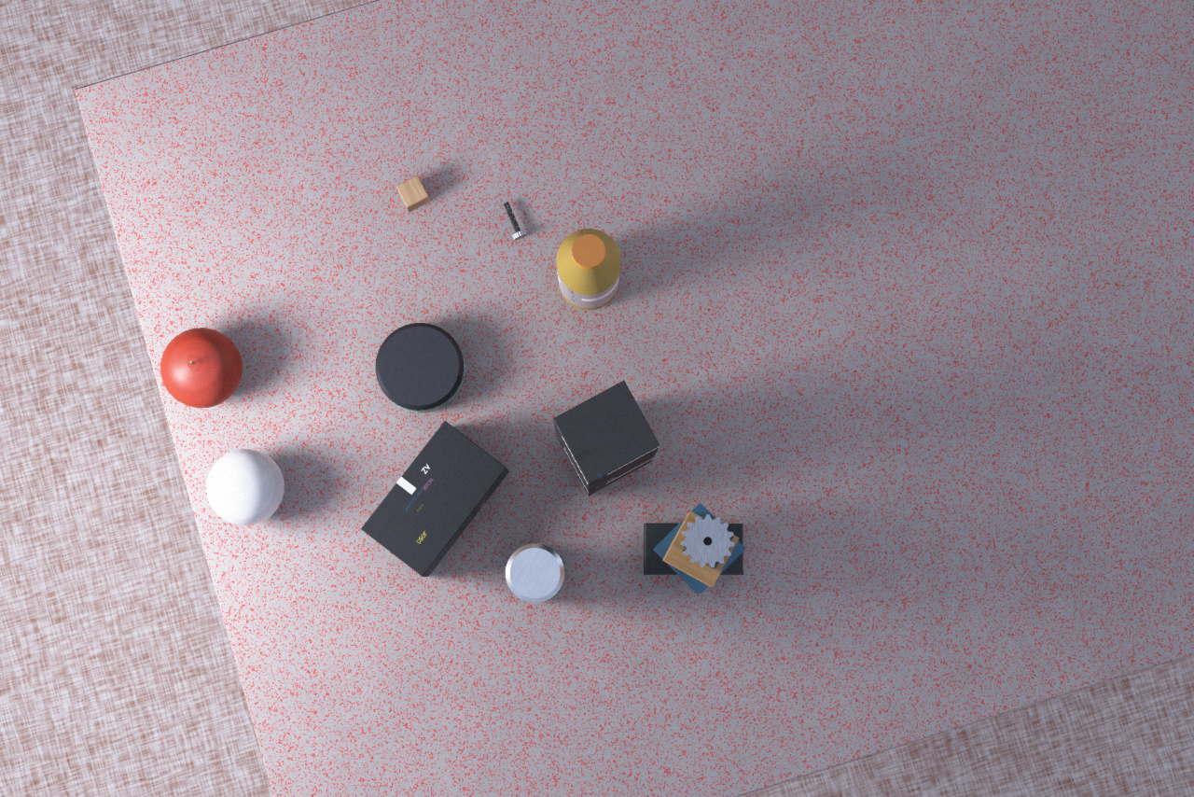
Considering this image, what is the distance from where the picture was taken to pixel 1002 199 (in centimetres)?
173.5

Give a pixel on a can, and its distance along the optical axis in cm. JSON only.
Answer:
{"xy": [535, 573], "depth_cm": 156.1}

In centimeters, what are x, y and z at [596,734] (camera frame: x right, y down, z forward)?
(0.0, 32.2, 167.9)

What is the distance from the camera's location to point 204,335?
65.23 inches

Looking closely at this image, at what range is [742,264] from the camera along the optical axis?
5.666 ft

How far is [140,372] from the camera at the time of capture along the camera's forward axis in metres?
2.386

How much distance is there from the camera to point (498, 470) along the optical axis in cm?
164.2

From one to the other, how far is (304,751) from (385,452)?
0.297m

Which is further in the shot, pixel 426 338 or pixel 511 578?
pixel 426 338

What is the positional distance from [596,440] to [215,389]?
0.393 metres

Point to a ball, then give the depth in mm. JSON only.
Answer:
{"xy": [244, 486], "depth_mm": 1630}

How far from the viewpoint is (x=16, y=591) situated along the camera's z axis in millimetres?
2355

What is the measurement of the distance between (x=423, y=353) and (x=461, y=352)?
0.120 feet

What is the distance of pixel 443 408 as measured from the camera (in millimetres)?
1711

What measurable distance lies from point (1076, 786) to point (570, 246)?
118.8 centimetres

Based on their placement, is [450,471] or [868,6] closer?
[450,471]

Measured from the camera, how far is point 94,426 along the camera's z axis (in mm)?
2378

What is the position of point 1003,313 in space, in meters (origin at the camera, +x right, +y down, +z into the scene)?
(0.400, -0.084, 1.723)
